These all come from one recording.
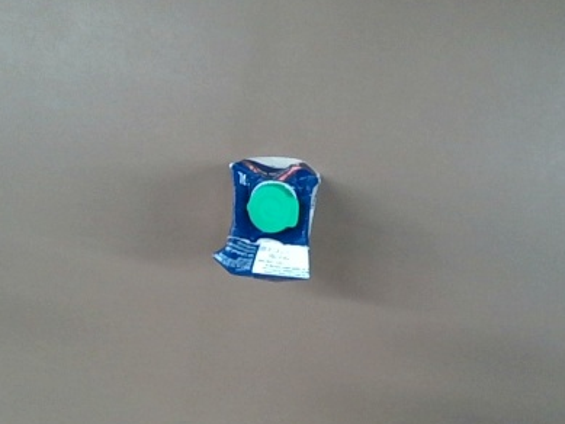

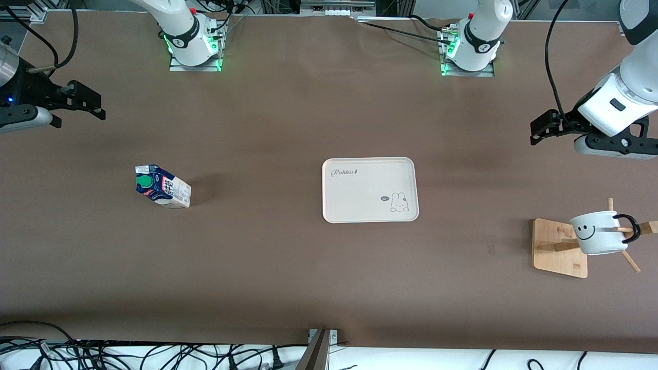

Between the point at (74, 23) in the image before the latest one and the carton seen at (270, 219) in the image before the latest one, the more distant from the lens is the point at (74, 23) in the image before the latest one.
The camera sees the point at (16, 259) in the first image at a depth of 57.6 centimetres.
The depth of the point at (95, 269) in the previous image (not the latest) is 57.5 centimetres.
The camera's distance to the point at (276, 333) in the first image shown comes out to 57.4 centimetres.
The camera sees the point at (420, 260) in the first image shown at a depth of 56.3 centimetres.
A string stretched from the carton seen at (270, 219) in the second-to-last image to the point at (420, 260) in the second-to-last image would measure 24.6 centimetres.
